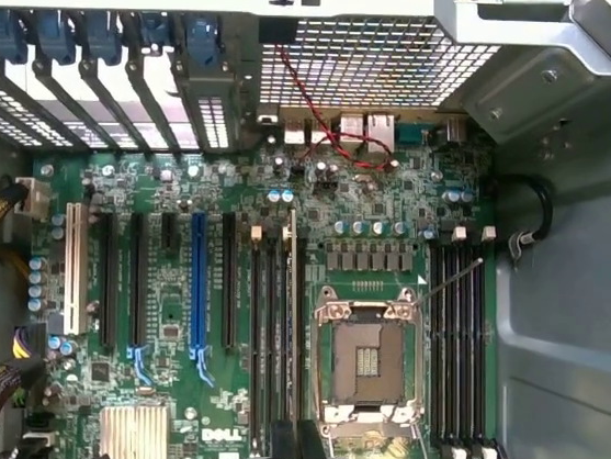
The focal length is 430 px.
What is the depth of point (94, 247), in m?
0.295
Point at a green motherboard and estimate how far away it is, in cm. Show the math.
Location: (156, 387)
Edges: (32, 309), (494, 309)
Size in the image = 494 - 32 = 462 px
Actual size ≈ 31.6 cm
Depth = focal length * actual size / size in the image = 430 * 31.6 / 462 = 29.4 cm
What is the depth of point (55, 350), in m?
0.285
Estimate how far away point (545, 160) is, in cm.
24.9
